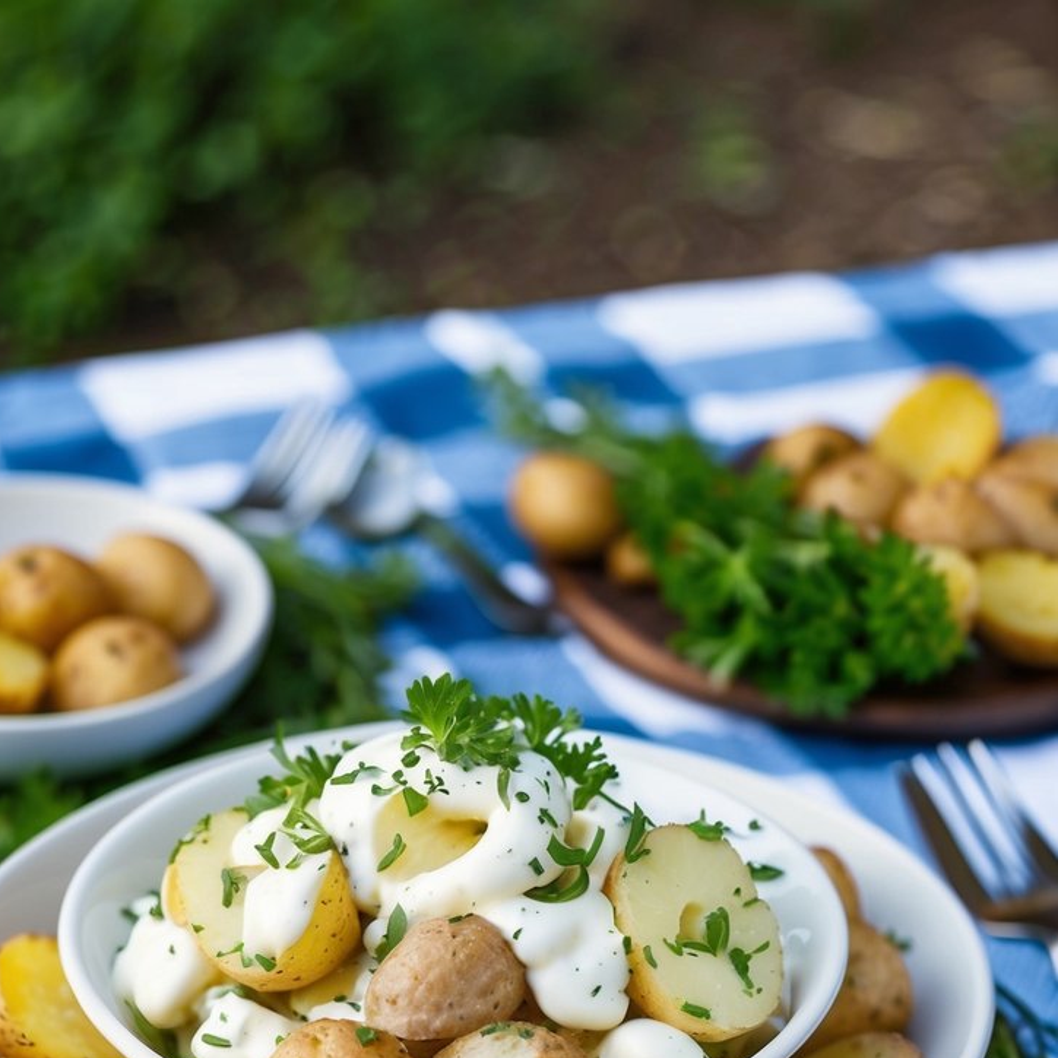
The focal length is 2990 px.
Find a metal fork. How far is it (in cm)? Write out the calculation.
Location: (301, 469)
Endpoints: (244, 528), (354, 417)
Span in pixels = √((354 - 244)² + (528 - 417)²) = 156 px
Physical span ≈ 6.5 cm
Depth = focal length · physical span / span in pixels = 2990 · 6.5 / 156 = 124.6 cm
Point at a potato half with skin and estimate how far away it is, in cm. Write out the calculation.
Location: (696, 934)
Endpoints: (652, 827), (741, 1035)
Span in pixels = √((741 - 652)² + (1035 - 827)²) = 226 px
Physical span ≈ 5.7 cm
Depth = focal length · physical span / span in pixels = 2990 · 5.7 / 226 = 75.4 cm
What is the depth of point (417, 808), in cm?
74.6
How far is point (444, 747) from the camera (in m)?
0.75
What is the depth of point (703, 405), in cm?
134.6
